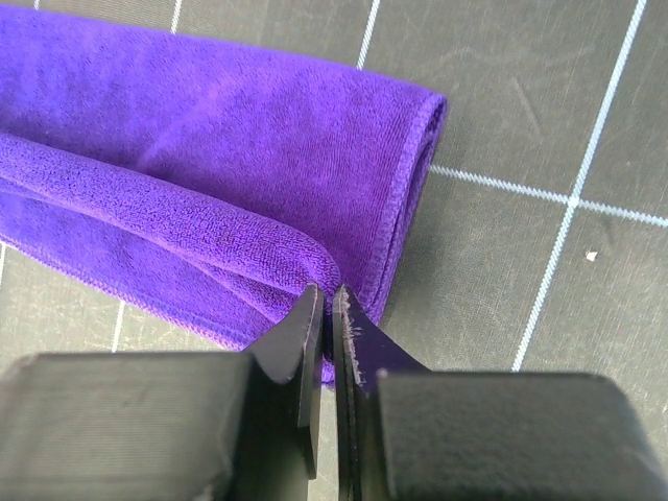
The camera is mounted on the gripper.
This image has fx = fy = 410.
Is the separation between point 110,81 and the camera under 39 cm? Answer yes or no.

yes

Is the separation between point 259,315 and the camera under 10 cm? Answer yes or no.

no

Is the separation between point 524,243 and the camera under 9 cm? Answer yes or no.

no

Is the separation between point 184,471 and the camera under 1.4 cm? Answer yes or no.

no

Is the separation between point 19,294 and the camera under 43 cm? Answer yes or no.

yes

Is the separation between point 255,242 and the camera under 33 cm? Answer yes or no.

yes

